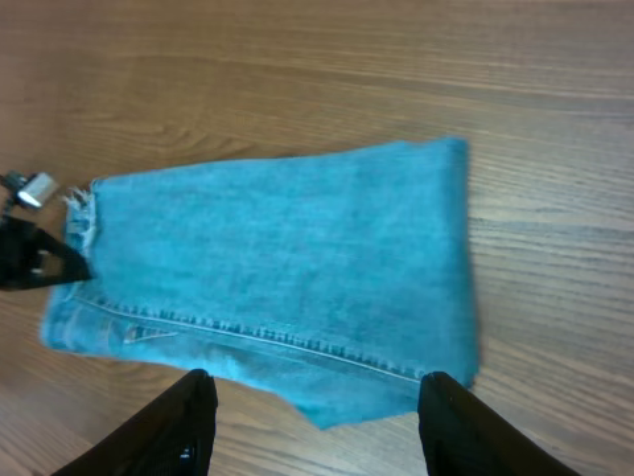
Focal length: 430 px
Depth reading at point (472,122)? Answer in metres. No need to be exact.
0.39m.
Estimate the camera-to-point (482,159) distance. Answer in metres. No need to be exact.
0.39m.
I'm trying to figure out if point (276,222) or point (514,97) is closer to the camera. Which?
Point (514,97).
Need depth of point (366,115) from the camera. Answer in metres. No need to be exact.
0.43m.
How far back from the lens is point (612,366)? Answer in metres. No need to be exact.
0.34m.
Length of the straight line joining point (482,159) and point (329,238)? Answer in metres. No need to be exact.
0.16m.
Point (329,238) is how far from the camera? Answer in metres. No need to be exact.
0.43m.
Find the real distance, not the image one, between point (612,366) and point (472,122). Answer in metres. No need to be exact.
0.24m.
